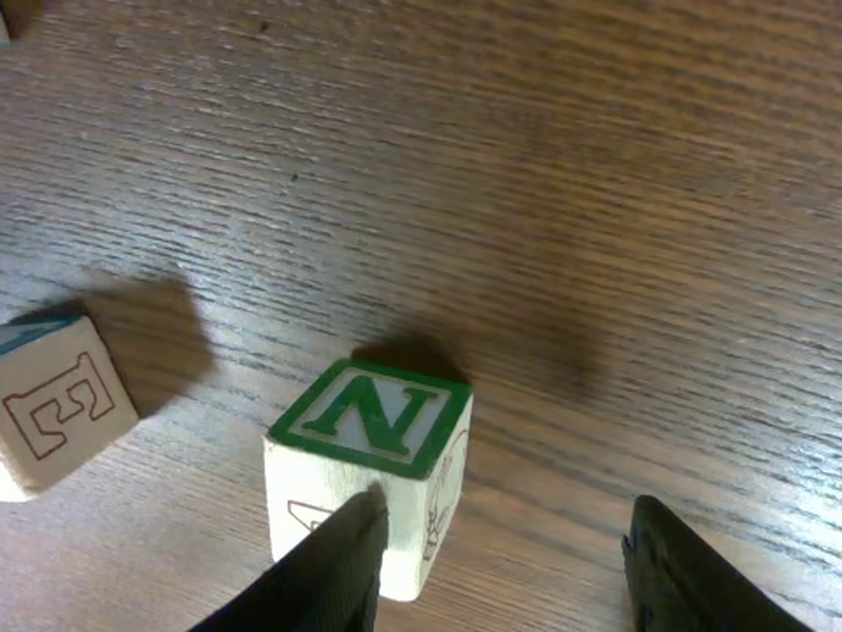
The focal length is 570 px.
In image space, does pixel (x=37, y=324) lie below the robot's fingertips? No.
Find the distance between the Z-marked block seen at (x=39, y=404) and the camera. Roughly 0.120 meters.
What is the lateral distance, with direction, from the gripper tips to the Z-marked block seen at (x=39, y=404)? Left 0.099 meters.
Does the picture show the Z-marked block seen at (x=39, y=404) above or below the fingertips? Above.
